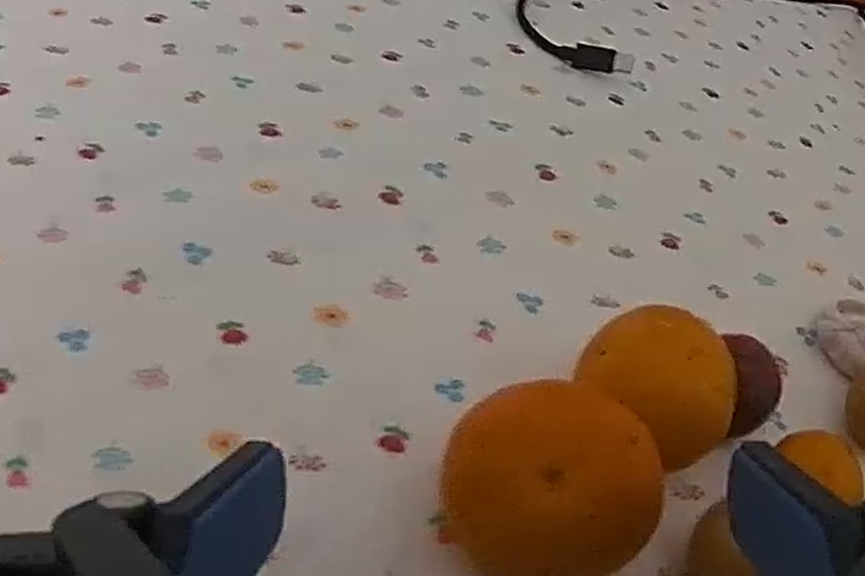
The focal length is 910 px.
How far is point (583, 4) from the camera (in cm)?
42.1
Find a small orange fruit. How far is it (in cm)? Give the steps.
Position in the image: (554, 481)
Opposite edges: (441, 486), (662, 486)
Apparent size = 662 - 441 = 221 px
True size ≈ 4.2 cm
Depth = focal length * true size / apparent size = 910 * 4.2 / 221 = 17.3 cm
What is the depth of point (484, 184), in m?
0.282
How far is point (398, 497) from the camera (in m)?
0.185
